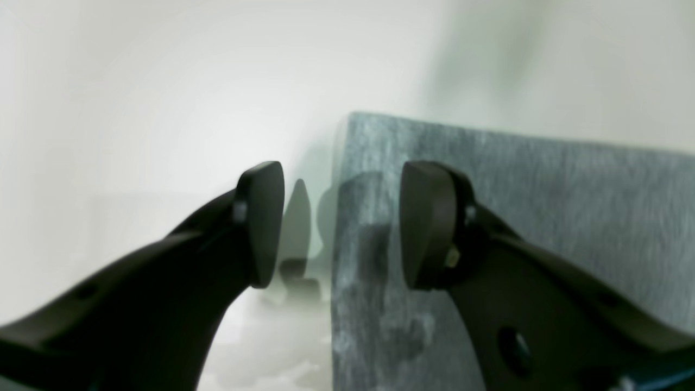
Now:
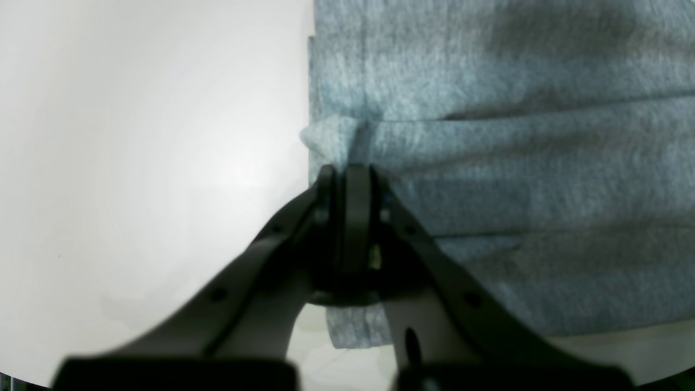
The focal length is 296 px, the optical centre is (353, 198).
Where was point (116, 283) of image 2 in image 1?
out of view
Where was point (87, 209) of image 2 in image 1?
out of view
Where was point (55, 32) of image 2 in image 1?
out of view
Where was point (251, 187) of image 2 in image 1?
out of view
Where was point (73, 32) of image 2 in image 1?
out of view
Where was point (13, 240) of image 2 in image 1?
out of view
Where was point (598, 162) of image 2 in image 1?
out of view
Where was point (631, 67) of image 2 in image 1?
out of view
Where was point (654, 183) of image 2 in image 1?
out of view
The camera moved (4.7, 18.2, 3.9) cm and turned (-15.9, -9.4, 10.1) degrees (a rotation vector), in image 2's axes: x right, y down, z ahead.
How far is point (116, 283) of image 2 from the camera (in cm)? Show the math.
In image 1: out of view, so can't triangulate
Depth ≈ 17.7 cm
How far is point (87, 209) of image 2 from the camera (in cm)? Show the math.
In image 1: out of view, so can't triangulate
Depth ≈ 16.8 cm
